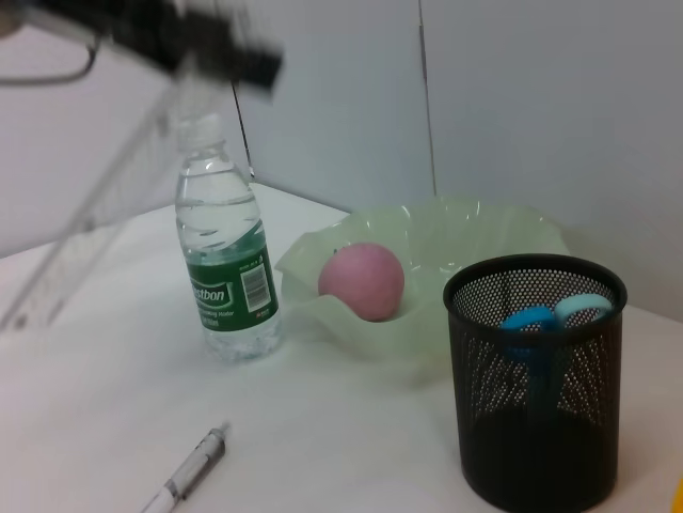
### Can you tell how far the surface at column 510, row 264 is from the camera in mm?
343 millimetres.

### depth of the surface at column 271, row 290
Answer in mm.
480 millimetres.

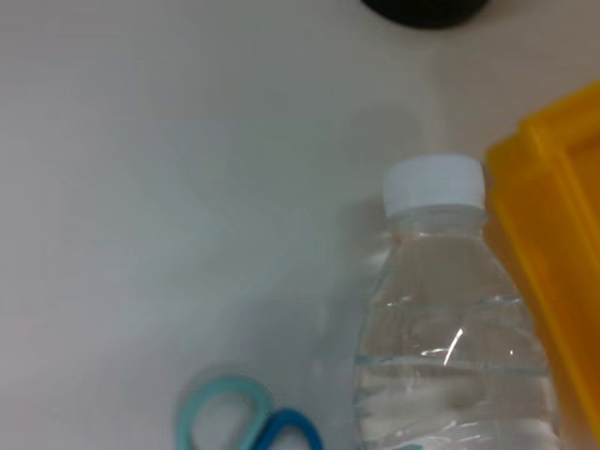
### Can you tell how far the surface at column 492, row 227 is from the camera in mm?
230 millimetres.

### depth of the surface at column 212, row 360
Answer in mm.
200 millimetres.

